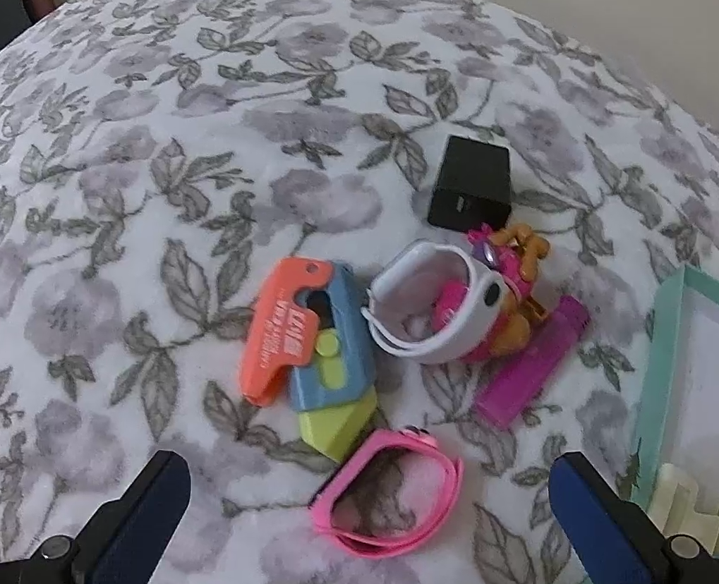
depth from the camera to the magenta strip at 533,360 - 7.7 inches
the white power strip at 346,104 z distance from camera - Can't see any white power strip
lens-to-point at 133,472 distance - 6.9 inches
